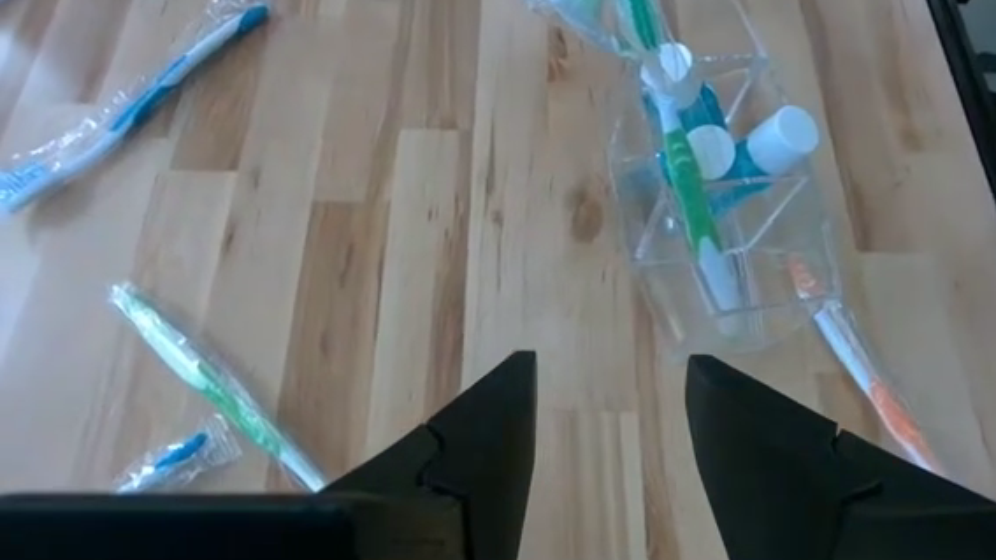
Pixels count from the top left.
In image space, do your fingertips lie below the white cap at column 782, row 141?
Yes.

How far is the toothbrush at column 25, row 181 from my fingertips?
Approximately 14.2 inches.

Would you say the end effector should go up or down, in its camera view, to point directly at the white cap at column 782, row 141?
Up.

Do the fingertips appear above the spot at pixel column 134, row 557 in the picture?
Yes.

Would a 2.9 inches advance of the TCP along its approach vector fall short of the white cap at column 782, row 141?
Yes.

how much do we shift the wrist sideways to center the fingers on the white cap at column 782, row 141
Right by 3.1 inches.

